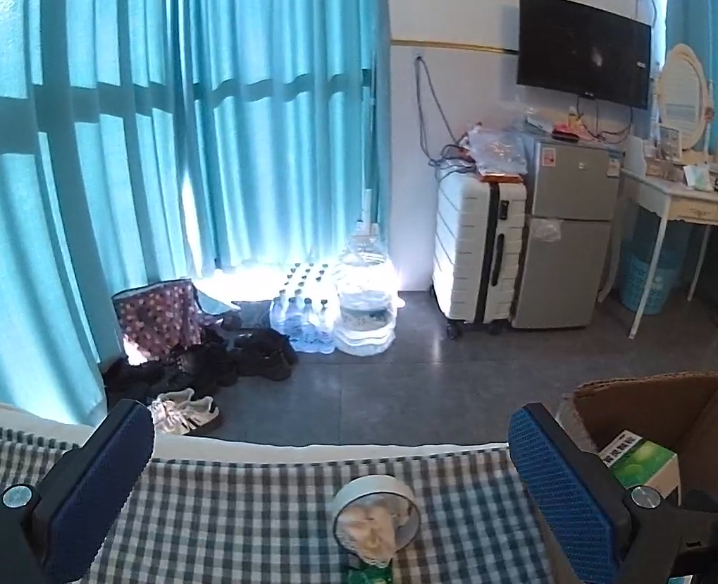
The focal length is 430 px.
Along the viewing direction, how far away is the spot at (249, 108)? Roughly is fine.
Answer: Depth: 6 feet.
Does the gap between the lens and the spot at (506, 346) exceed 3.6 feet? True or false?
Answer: true
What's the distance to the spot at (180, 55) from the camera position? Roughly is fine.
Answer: The spot at (180, 55) sits about 5 feet away.
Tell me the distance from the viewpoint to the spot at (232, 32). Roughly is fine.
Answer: Around 5 feet.
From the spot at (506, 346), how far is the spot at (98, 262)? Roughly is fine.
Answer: Somewhere around 5 feet.
